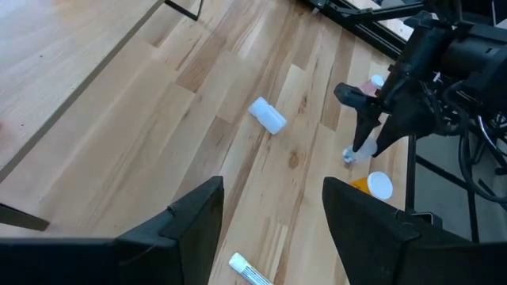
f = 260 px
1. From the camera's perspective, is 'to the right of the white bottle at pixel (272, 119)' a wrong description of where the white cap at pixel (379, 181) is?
no
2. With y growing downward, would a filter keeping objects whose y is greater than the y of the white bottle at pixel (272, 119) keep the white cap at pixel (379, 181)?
yes
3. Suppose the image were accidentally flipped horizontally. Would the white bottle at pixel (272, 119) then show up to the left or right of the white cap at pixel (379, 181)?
right
